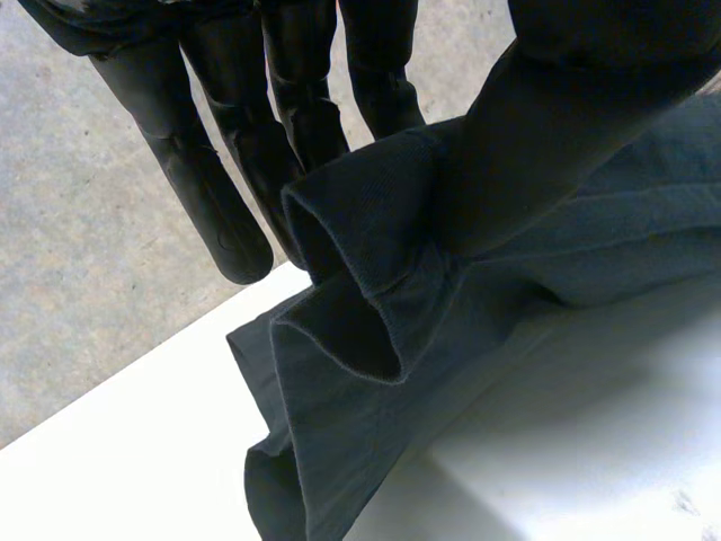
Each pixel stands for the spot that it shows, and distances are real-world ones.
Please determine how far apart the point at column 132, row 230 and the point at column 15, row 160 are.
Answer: 16.6 cm
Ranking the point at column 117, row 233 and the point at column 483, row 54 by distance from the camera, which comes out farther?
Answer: The point at column 483, row 54
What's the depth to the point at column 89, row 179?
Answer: 63.1 cm
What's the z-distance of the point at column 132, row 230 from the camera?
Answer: 66.6 cm
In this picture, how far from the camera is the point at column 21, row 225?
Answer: 60.3 cm
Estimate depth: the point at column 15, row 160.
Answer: 58.9 cm
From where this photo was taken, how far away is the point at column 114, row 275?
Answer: 66.4 cm
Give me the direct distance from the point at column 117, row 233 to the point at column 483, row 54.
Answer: 77.9 cm
